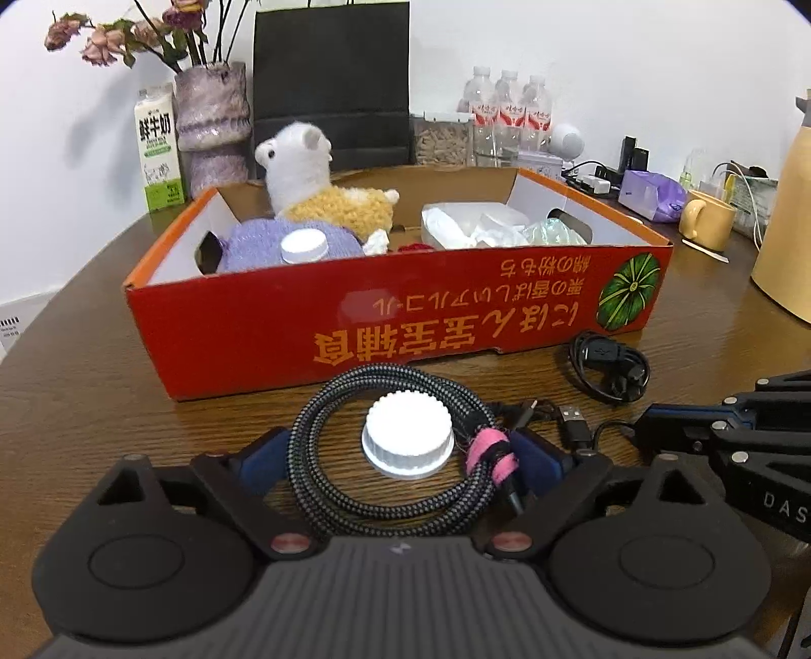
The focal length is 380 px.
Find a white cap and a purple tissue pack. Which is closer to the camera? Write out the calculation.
White cap: pixel (408, 438), depth ≈ 15.4 cm
Purple tissue pack: pixel (654, 195), depth ≈ 50.7 cm
Comparison: 15.4 < 50.7
Answer: white cap
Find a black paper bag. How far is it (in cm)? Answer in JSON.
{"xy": [332, 81], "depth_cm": 49.6}
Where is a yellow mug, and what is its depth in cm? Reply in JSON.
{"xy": [707, 217], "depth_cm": 43.0}
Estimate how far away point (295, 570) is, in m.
0.051
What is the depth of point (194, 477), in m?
0.083
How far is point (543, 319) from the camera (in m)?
0.211
